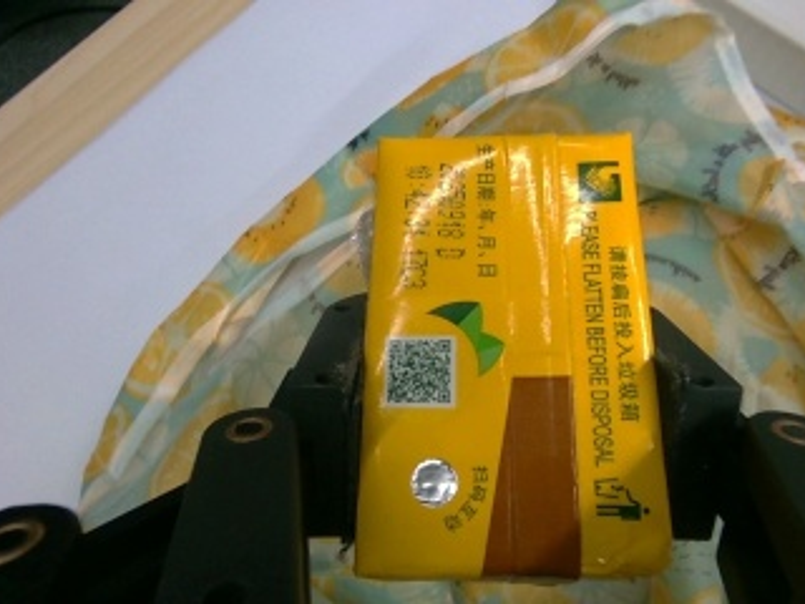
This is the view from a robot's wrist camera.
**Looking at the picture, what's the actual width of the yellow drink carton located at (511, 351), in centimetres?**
4.2 cm

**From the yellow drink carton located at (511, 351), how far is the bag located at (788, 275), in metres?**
0.159 m

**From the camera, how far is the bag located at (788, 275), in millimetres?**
191 mm

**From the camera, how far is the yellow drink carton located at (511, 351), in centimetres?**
8.0 cm

